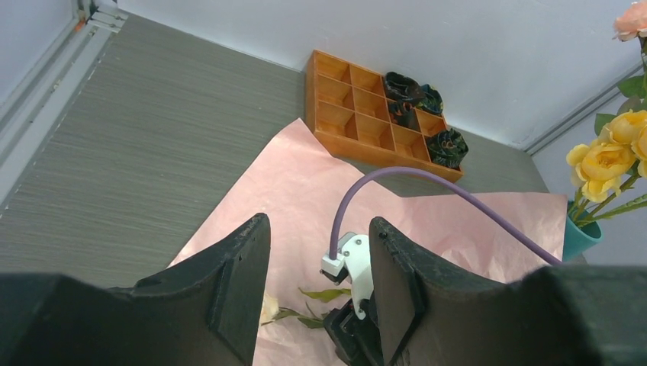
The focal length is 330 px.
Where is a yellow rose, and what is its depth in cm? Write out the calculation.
Location: (603, 160)
Edges: (583, 194), (607, 143)
Apparent size = √((607 − 583)² + (194 − 143)²) = 56 px
True size ≈ 5.7 cm
Distance = focal length × true size ÷ apparent size = 330 × 5.7 ÷ 56 = 33.6 cm
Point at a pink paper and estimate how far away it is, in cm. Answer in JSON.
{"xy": [295, 182], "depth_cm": 55.2}
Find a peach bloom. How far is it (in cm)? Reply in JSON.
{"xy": [629, 24], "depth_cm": 40.2}
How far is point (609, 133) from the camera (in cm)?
34.0
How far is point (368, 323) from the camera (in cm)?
33.0
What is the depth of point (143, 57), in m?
0.574
